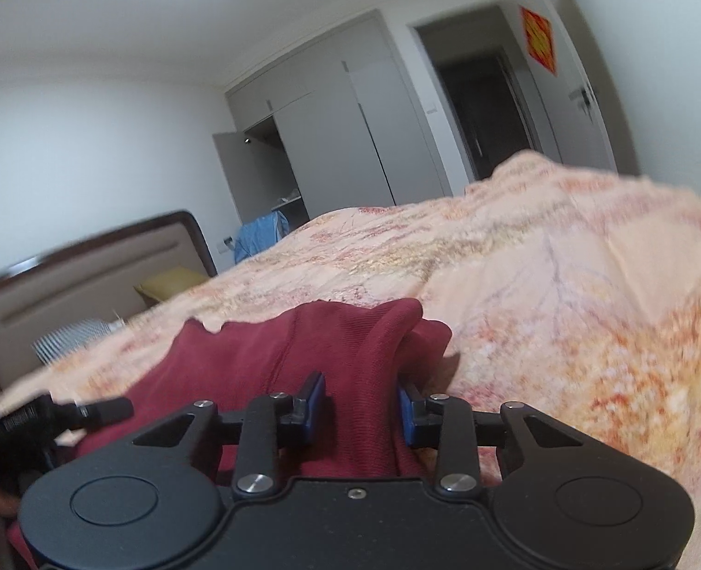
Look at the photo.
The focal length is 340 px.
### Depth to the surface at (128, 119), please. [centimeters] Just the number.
204.7

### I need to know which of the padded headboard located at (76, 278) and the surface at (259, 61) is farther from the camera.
surface at (259, 61)

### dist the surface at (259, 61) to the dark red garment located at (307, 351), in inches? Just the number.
139.9

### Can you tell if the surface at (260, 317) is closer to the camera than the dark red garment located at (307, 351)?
No.

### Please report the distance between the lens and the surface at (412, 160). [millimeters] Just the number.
2639

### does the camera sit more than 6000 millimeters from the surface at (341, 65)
No.

